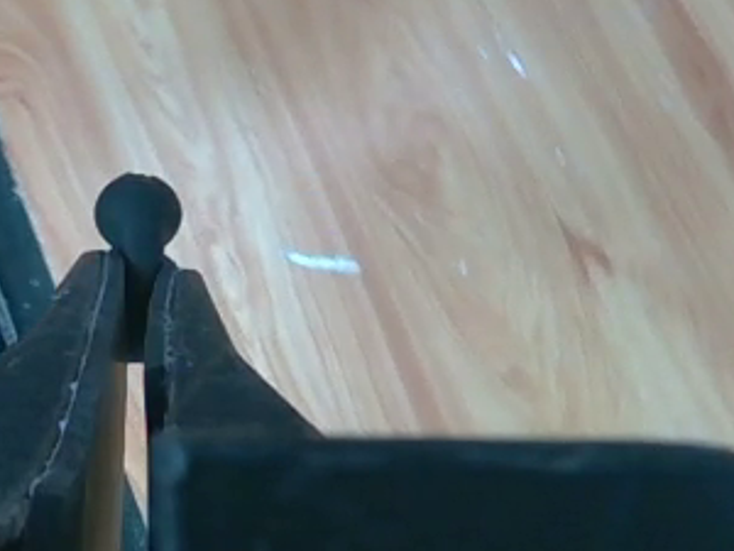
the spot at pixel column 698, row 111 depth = 39.3 centimetres.
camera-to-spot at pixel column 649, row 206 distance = 39.6 centimetres.
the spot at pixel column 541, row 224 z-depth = 40.4 centimetres.
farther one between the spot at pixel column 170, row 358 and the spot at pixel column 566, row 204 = The spot at pixel column 566, row 204.
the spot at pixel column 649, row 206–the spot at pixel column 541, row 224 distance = 3.7 centimetres.
